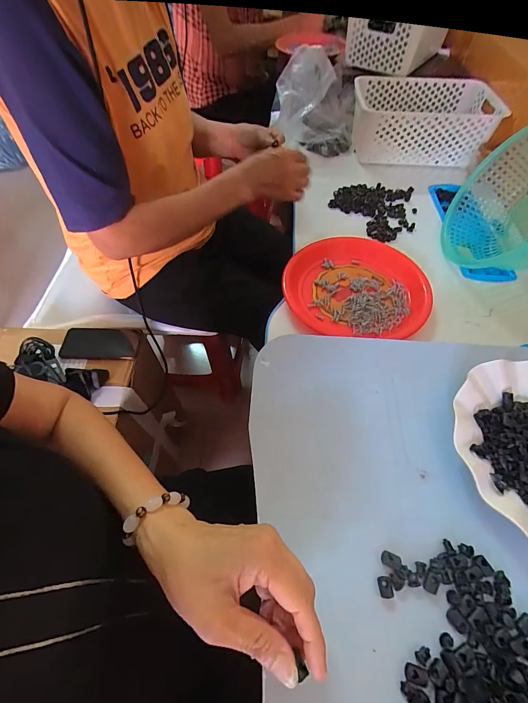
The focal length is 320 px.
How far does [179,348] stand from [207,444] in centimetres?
37.5

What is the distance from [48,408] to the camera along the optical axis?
32.4 centimetres

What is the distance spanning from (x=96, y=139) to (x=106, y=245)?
0.142 m

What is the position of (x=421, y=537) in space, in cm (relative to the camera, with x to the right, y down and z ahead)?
(14.1, 16.7, 28.5)

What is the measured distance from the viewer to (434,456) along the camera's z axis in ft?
1.031

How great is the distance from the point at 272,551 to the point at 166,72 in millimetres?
730

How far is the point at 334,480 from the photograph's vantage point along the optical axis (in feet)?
1.030

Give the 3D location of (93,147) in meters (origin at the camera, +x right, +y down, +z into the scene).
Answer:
(-0.230, -0.275, 0.428)

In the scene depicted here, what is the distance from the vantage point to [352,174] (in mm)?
745

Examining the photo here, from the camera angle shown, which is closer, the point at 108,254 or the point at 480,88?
the point at 108,254

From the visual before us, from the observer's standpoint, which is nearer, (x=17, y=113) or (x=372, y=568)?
(x=372, y=568)

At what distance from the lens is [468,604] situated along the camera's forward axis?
259mm

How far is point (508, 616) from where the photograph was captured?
255 mm

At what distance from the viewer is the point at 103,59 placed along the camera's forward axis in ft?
1.429

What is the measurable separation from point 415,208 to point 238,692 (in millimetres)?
779

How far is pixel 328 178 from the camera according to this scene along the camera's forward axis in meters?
0.750

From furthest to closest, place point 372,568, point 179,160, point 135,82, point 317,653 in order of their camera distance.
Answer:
point 179,160 > point 135,82 > point 372,568 > point 317,653

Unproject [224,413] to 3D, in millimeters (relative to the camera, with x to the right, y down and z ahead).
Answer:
(-133, 208, 1061)

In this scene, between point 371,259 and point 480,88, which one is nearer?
point 371,259

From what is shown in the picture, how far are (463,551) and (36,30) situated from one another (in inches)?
28.19

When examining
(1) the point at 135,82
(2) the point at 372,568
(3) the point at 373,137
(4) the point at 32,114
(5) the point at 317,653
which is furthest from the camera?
(3) the point at 373,137

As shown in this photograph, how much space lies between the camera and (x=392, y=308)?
49.9cm

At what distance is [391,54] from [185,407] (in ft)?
3.429
